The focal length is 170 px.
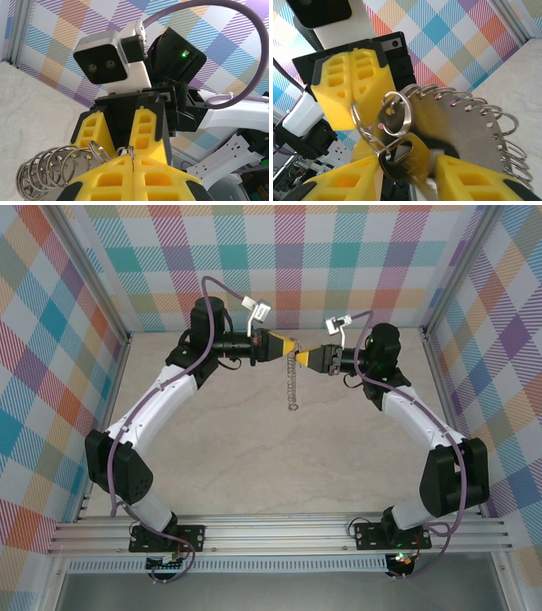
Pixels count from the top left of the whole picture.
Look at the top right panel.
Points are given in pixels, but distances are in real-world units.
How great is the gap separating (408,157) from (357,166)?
31 mm

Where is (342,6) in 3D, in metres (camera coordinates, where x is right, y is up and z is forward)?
(-0.049, 0.074, 0.127)

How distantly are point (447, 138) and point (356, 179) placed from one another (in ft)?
0.219

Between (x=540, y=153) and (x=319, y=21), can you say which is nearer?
(x=319, y=21)

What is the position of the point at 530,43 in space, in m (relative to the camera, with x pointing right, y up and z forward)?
(0.494, 0.231, 0.647)

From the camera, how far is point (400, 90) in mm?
167

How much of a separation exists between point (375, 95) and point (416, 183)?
2.31 inches

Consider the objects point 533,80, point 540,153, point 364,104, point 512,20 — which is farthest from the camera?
point 512,20

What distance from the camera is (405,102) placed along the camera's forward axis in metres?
0.097

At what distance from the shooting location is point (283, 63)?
69.1 centimetres

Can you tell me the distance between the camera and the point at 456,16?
671mm

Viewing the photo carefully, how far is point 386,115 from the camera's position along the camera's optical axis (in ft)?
0.319

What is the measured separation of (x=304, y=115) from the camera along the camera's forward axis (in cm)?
33.9

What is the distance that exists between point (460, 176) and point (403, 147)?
1.49 inches

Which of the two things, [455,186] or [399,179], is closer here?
[455,186]

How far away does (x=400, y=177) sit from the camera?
96mm

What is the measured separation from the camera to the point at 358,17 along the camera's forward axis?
0.139 m
